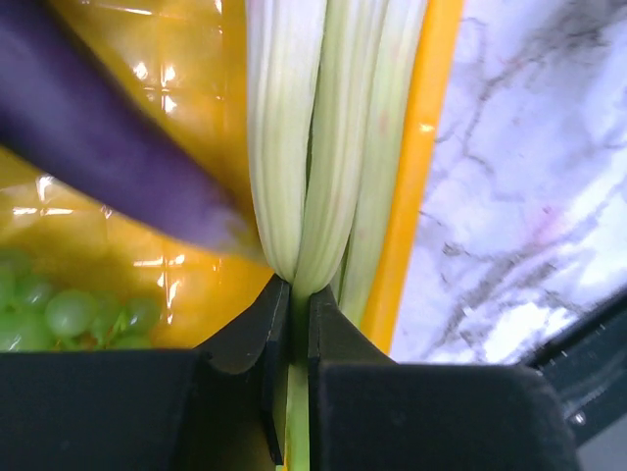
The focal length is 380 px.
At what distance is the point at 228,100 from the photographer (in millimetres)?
169

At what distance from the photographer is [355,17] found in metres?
0.101

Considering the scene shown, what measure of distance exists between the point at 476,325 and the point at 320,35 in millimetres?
227

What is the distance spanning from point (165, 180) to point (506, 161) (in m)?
0.186

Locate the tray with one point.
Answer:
(431, 118)

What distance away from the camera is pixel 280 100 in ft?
0.344

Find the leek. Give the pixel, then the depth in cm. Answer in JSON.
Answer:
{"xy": [313, 137], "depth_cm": 11.2}

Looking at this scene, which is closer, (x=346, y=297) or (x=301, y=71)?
(x=301, y=71)

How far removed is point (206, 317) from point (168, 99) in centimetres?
11.0

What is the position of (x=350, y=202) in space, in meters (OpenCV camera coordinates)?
(0.010, -0.011, 0.117)

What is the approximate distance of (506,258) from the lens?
0.816ft

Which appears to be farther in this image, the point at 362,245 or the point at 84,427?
the point at 362,245

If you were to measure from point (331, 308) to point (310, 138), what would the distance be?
0.049m

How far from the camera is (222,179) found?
0.593 feet

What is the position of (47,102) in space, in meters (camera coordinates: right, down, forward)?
(-0.076, -0.039, 0.107)

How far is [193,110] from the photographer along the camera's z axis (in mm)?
167

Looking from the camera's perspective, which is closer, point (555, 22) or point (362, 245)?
point (362, 245)

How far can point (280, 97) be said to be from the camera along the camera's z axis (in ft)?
0.343

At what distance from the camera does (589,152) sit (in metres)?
0.234
